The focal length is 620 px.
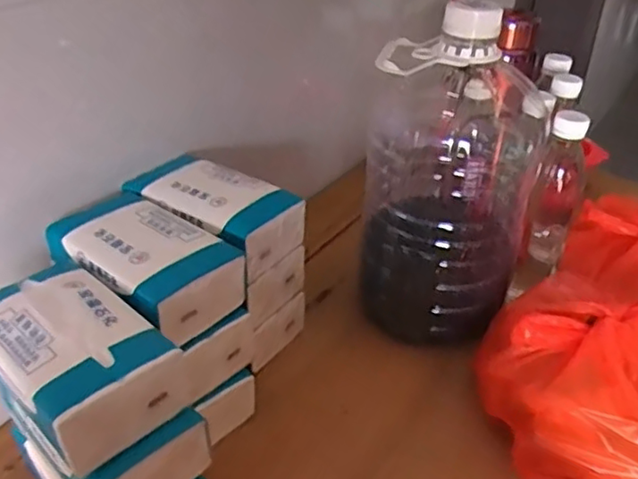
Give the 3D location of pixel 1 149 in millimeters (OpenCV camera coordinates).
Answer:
(-266, -75, 519)

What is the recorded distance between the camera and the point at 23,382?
390mm

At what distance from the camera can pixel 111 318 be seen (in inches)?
17.03

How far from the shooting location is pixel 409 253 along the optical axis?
61.5 centimetres

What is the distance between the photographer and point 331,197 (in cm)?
94.5

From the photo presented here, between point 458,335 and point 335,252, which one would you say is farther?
point 335,252

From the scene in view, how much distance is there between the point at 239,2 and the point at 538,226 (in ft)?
2.226

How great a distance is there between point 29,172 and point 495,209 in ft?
1.434

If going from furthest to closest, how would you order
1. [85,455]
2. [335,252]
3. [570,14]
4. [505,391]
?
1. [570,14]
2. [335,252]
3. [505,391]
4. [85,455]

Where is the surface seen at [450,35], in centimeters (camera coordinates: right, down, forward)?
(11.7, -18.2, 55.0)

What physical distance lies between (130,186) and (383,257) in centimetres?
26.5

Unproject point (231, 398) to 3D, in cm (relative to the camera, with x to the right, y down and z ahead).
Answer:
(-7.7, 14.0, 54.6)

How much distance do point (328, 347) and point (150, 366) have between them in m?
0.287

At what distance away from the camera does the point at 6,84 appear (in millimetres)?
498

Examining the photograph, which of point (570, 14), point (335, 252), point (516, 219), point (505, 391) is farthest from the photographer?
point (570, 14)

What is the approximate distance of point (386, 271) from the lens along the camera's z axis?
0.649 m

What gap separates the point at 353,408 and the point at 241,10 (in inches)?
29.61

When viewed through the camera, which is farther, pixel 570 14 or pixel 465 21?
pixel 570 14

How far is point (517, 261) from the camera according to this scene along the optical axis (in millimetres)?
645

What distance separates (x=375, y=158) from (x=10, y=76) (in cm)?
34.5

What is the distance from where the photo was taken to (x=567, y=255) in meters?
0.765

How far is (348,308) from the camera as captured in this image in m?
0.713

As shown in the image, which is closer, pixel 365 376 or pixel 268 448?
pixel 268 448
